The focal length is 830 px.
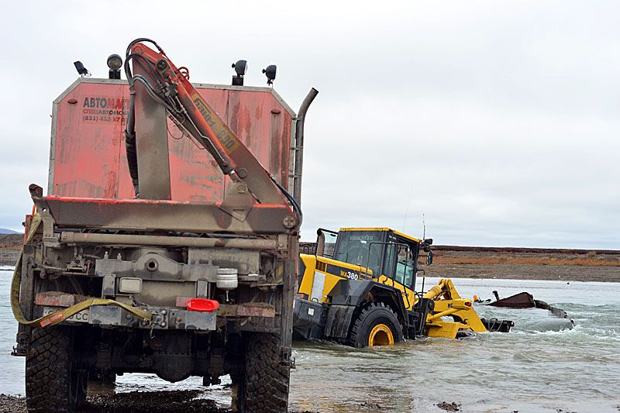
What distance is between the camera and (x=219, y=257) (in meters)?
6.41

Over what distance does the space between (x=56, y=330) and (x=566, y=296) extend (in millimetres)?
37008

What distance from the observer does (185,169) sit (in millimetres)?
8312

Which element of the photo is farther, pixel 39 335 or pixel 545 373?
pixel 545 373

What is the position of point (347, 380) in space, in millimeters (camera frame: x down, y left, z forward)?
(2377, -515, 11328)

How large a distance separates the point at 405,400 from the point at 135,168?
14.4 ft

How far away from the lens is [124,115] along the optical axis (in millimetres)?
8391

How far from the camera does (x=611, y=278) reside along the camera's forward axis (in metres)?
64.6

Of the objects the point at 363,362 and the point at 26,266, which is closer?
the point at 26,266

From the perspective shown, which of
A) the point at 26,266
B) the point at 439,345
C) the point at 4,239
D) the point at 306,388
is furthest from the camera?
the point at 4,239

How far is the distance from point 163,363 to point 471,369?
745 cm

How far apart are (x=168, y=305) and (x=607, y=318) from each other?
2308cm

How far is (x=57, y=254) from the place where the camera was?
641 cm

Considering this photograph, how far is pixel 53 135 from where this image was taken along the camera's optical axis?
8312 millimetres

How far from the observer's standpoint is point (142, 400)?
8.73m

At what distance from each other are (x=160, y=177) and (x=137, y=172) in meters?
0.52

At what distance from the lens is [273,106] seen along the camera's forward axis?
8.51m

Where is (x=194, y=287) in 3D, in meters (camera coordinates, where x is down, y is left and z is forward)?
(0.63, 0.88, 6.36)

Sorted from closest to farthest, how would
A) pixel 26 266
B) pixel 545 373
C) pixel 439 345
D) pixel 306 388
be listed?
pixel 26 266, pixel 306 388, pixel 545 373, pixel 439 345

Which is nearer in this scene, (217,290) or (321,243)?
(217,290)

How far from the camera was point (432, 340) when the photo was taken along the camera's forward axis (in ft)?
56.4

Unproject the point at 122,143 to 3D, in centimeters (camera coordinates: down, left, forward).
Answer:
(-63, 190, 836)

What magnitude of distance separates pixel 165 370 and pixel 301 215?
5.69 ft
